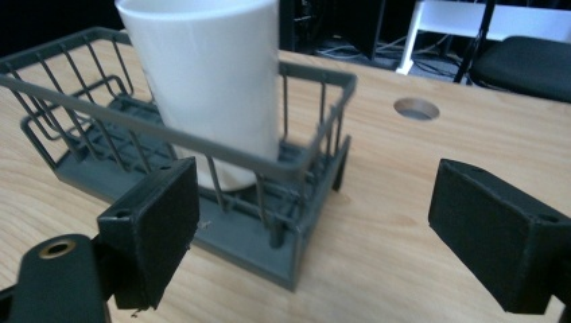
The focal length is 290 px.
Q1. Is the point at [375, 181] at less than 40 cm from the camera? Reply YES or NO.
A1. YES

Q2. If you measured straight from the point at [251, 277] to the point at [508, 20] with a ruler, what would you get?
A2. 159.4 cm

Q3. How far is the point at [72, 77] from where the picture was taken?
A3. 41.5 cm

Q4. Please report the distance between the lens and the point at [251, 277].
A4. 19.0 cm

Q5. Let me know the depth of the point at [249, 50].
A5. 12.4 cm

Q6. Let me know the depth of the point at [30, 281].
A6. 5.1 cm

